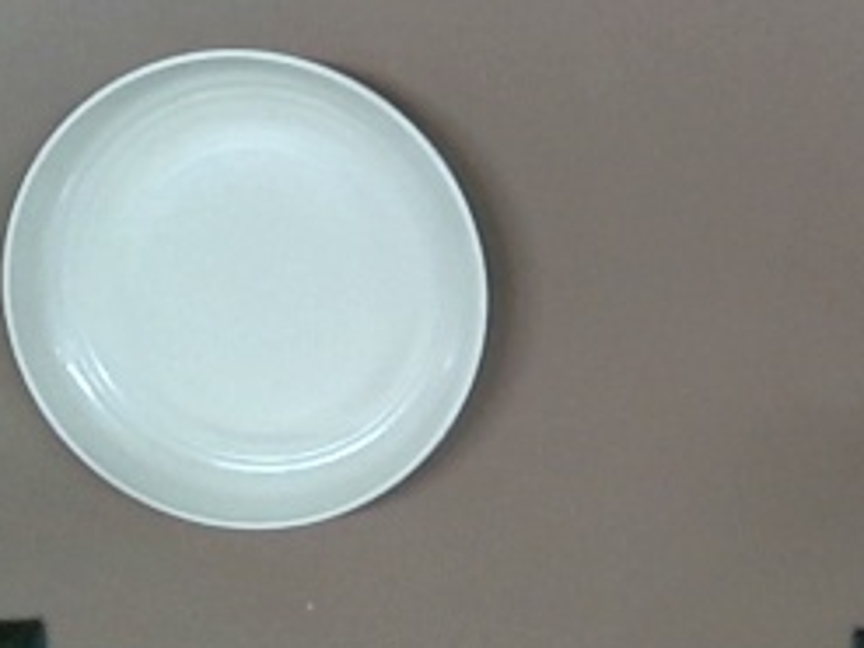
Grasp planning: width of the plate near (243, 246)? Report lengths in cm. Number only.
19.6
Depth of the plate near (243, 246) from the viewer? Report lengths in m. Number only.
0.564
